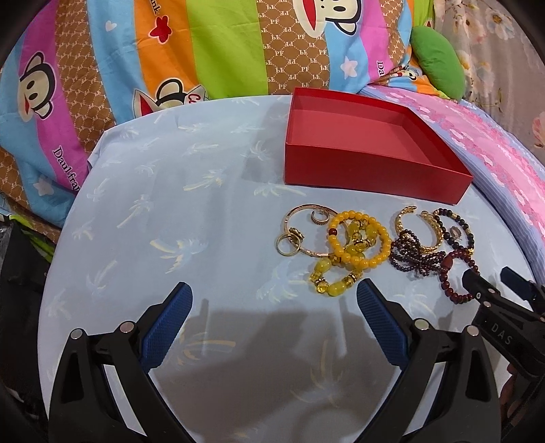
Q: The blue palm-print cloth at (x=170, y=204) or the striped monkey-print quilt at (x=204, y=51): which one is farther away from the camera?
A: striped monkey-print quilt
Q: Now determine: the surface at (x=105, y=130) or the surface at (x=283, y=177), which is farther from the camera?
A: surface at (x=105, y=130)
Q: Estimate depth: the surface at (x=256, y=332). Use inches. A rough figure will do.
A: 5
Q: Compare the depth of the surface at (x=347, y=179) and the surface at (x=359, y=237). Which is farther?
A: surface at (x=347, y=179)
Q: What's the range from the camera to the surface at (x=290, y=341) in inches? A rough figure will do.
A: 5
Q: Say whether the surface at (x=113, y=247) is located less than 15 inches from the camera that shot this.
A: Yes.
Q: For the log: distance between the striped monkey-print quilt at (x=204, y=51) and the blue palm-print cloth at (x=170, y=204) in inches? A rough figure will do.
A: 13
